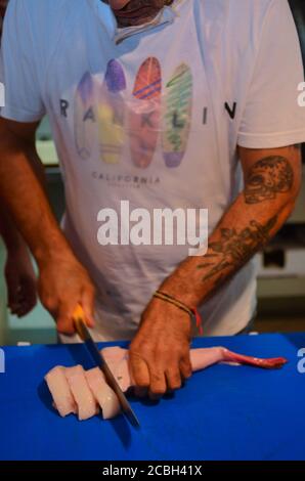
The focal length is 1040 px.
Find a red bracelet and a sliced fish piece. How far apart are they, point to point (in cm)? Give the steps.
Red bracelet: at (183, 308), depth ≈ 168.5 cm
Sliced fish piece: at (81, 392), depth ≈ 160.9 cm
Offset in the image plane ≈ 20.3 cm
Depth offset = 168.5 - 160.9 = 7.6 cm
Straight-line distance = sqrt(offset in the image plane^2 + depth offset^2) = sqrt(20.3^2 + 7.6^2) = 21.7 cm
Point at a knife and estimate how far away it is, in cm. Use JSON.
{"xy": [102, 364], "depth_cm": 166.5}
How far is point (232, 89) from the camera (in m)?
1.752
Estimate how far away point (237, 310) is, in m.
1.977
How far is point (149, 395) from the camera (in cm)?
162.2
